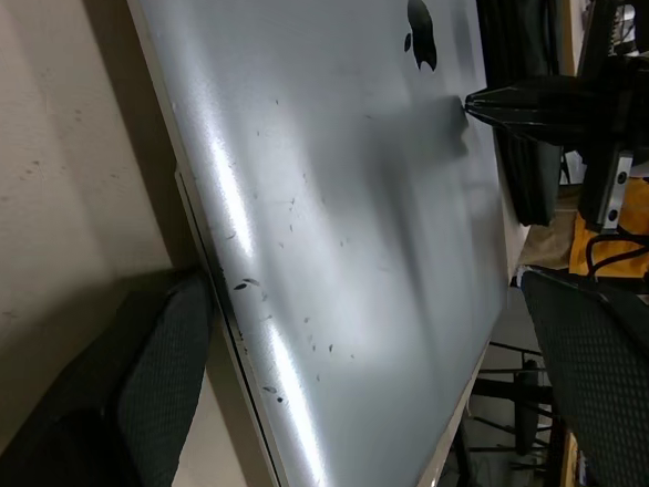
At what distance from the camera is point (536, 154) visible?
1.218 ft

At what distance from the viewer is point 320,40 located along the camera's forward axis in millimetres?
112

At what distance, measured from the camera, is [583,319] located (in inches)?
3.05

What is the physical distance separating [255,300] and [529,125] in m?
0.166

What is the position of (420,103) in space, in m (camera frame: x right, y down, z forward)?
(0.038, -0.055, 0.170)

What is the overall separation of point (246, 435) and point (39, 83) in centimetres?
8.5

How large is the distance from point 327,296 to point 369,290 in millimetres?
21

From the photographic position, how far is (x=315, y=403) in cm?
10.6

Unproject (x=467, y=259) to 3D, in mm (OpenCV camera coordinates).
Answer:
(73, 8, 221)

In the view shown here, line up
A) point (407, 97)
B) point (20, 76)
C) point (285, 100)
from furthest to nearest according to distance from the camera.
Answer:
point (407, 97), point (285, 100), point (20, 76)

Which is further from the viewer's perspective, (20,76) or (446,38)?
(446,38)

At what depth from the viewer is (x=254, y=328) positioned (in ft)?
0.304

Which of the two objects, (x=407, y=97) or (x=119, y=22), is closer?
(x=119, y=22)

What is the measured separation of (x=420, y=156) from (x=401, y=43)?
0.042 m

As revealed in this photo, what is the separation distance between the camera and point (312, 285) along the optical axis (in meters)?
0.107

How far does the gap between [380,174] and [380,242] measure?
0.022 meters

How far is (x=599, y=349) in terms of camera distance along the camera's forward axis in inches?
2.86

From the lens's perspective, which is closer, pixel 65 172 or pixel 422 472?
pixel 65 172

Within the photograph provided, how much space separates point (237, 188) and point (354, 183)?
0.145 ft

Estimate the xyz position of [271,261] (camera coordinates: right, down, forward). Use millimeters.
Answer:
(-12, 4, 96)

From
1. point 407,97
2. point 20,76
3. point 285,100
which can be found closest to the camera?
point 20,76

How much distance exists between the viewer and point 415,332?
0.157 m

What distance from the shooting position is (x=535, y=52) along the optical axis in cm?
33.7
